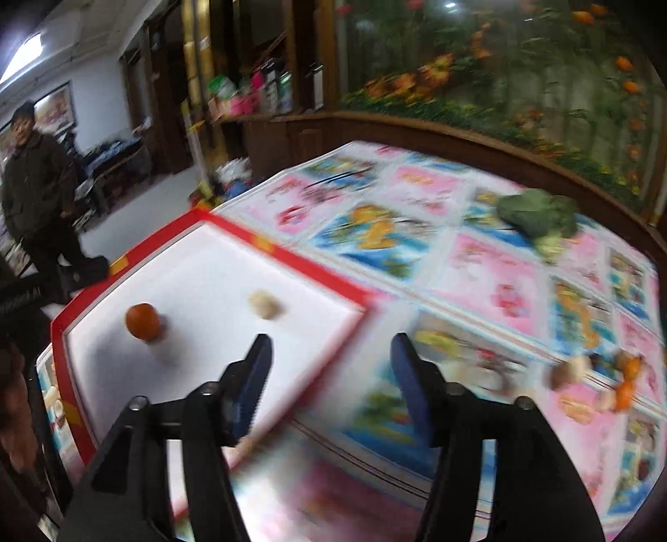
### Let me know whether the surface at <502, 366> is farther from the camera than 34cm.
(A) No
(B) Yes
(A) No

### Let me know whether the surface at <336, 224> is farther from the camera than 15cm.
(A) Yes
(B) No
(A) Yes

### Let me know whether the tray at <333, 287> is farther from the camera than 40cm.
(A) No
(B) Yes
(A) No

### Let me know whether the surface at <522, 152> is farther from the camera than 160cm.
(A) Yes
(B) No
(B) No

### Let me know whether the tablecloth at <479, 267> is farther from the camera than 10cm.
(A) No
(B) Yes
(B) Yes

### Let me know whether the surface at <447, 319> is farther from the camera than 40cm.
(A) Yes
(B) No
(B) No

